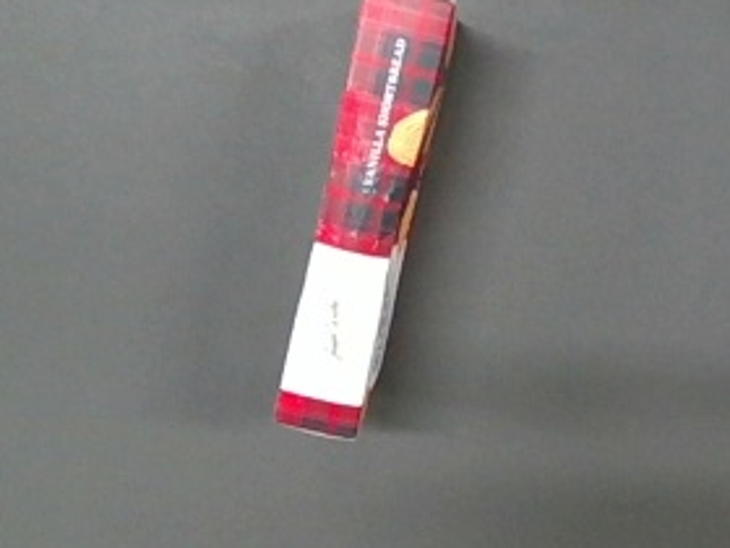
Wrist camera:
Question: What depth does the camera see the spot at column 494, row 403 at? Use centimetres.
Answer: 55.7 cm

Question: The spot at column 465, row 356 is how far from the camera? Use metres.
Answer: 0.556 m

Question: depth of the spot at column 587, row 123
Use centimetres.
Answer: 53.0 cm

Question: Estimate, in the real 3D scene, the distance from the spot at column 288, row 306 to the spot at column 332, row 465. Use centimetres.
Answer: 9.3 cm

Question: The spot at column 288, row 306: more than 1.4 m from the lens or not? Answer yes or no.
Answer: no

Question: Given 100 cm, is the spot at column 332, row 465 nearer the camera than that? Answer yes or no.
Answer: yes

